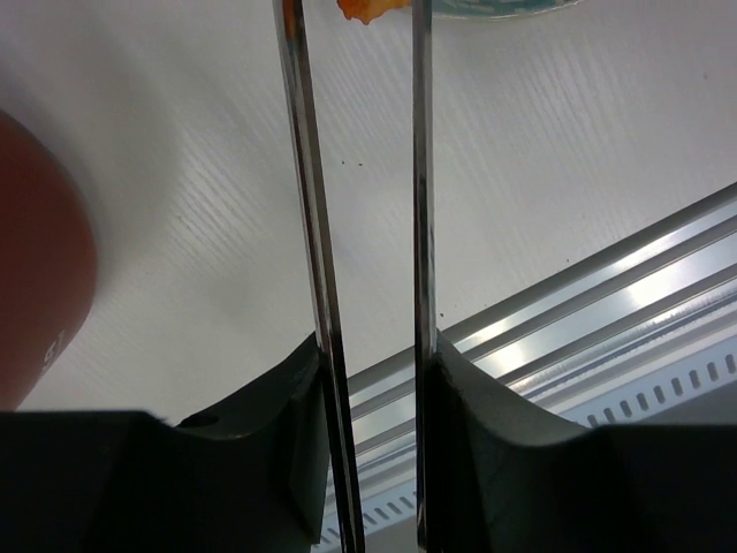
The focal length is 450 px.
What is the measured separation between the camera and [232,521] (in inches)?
1.75

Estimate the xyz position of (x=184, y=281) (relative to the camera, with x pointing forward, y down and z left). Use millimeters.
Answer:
(231, 2, 98)

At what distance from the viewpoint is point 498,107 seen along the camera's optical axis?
19.4cm

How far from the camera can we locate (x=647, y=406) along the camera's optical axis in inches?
11.40

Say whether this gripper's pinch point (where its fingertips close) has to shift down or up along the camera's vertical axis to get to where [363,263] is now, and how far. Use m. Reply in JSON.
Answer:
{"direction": "up", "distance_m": 0.026}

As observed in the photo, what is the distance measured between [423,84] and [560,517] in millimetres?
185

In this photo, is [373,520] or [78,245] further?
[373,520]

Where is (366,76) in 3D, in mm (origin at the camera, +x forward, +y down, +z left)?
(186, -83, 3)

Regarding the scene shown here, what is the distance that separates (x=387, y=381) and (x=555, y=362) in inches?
4.01

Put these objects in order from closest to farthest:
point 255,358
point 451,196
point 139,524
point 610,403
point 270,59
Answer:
point 139,524, point 270,59, point 451,196, point 255,358, point 610,403

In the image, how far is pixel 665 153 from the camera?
0.683 ft

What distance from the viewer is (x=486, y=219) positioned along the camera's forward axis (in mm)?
221

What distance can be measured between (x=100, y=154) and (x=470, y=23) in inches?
6.57

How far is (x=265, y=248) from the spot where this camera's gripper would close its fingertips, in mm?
98

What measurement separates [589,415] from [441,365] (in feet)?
0.768

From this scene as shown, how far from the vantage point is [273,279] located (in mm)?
232

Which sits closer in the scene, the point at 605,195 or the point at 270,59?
the point at 270,59

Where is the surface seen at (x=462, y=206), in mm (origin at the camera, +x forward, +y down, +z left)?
(217, -34, -42)

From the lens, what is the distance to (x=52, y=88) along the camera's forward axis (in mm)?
182

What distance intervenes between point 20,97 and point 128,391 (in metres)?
0.165

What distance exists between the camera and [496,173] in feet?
0.688

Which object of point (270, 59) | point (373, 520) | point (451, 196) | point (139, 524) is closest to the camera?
point (139, 524)

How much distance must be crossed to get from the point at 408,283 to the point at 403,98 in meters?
0.092

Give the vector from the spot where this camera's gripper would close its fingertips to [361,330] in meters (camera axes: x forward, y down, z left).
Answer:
(0.102, 0.010, 0.008)

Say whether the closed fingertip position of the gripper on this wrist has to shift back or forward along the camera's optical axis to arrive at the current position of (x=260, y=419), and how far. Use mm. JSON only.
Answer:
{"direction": "back", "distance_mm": 75}

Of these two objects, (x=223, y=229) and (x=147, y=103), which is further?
(x=223, y=229)

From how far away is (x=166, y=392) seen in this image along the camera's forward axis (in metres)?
0.269
